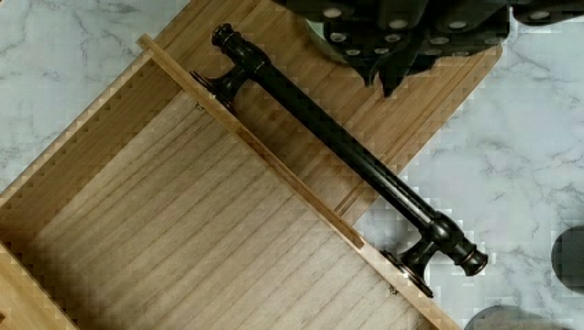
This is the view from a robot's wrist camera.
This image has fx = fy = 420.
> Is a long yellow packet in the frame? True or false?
false
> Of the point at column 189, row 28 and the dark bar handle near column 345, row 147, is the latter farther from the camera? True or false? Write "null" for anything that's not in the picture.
false
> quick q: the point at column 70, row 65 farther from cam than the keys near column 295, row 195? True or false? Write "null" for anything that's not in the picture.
null
